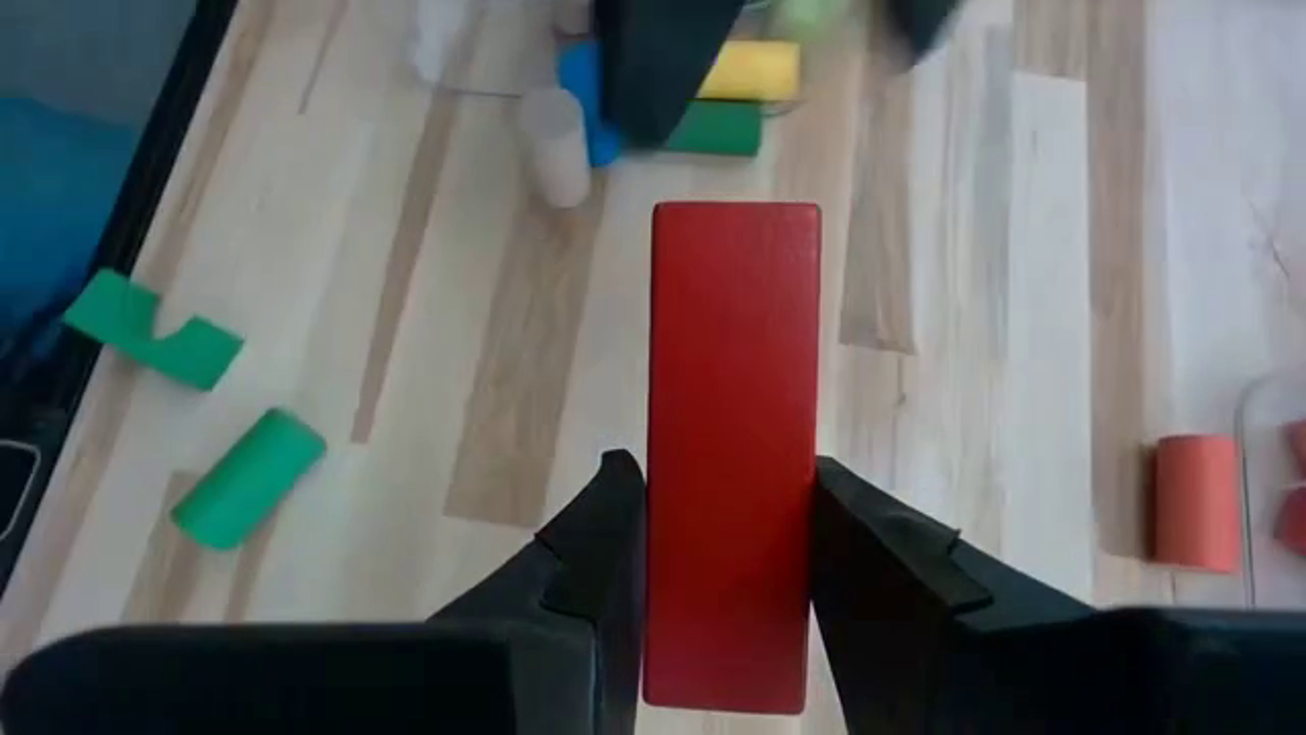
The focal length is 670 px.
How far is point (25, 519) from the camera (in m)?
0.300
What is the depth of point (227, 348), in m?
0.320
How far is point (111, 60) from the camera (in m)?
0.367
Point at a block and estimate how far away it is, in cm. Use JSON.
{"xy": [111, 313], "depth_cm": 30.2}
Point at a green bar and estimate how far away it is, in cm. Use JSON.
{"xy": [247, 482], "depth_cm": 28.7}
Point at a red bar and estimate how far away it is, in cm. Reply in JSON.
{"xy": [737, 252], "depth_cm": 9.7}
